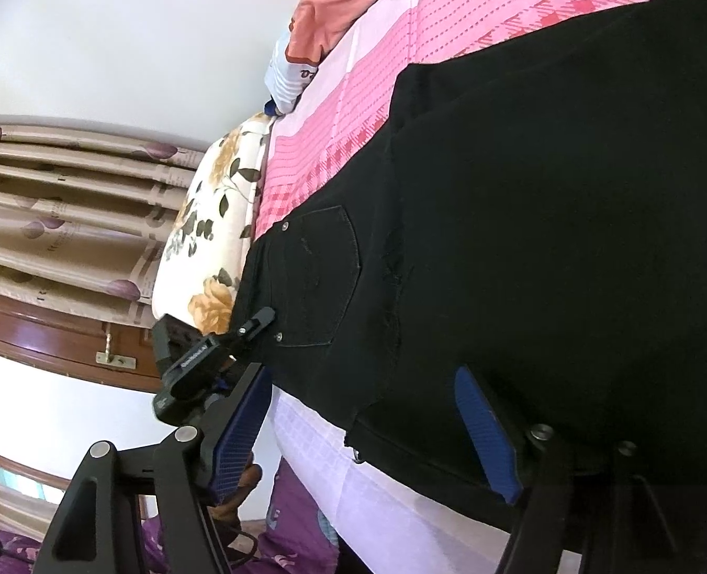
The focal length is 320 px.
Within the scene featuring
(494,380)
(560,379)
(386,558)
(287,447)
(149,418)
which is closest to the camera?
(560,379)

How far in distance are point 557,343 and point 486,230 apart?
2.10 inches

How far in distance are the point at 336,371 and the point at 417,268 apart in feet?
0.293

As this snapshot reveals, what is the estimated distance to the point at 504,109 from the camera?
0.112 m

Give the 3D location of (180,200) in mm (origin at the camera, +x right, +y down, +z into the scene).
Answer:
(-600, -296, 969)

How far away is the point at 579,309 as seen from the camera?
8.3cm

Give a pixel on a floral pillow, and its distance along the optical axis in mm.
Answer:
[213, 222], 683 mm

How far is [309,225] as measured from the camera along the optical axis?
0.875 feet

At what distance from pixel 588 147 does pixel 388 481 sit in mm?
179

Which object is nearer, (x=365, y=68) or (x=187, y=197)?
(x=365, y=68)

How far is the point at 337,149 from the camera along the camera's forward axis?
1.038 feet

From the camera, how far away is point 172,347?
0.992 feet

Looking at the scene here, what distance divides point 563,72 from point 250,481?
1.290 feet

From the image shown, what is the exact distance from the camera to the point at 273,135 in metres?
0.652

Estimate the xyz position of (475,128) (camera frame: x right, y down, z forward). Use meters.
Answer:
(0.055, -0.072, 0.125)

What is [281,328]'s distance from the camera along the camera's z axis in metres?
0.297

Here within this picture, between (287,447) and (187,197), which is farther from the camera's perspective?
(187,197)

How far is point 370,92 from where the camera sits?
271mm
